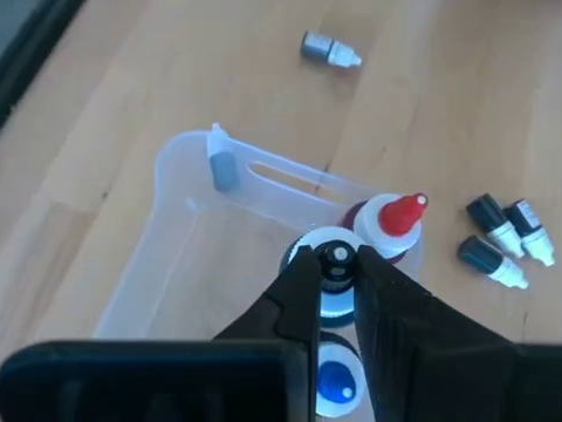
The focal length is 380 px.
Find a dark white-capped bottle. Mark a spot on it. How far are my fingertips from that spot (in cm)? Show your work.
Where the fingertips would meet: pixel (331, 277), depth: about 10.9 cm
Dark white-capped bottle: pixel (523, 218), depth: about 26.0 cm
Forward = object depth - fingertip depth = 26.0 - 10.9 = 15.1 cm
Right of the fingertips: about 14.7 cm
Down from the fingertips: about -1.4 cm
Distance = sqrt(forward^2 + right^2 + down^2) = sqrt(15.1^2 + 14.7^2 + (-1.4)^2) = 21.1 cm
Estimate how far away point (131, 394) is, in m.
0.035
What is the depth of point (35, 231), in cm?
25.3
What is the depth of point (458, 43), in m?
0.321
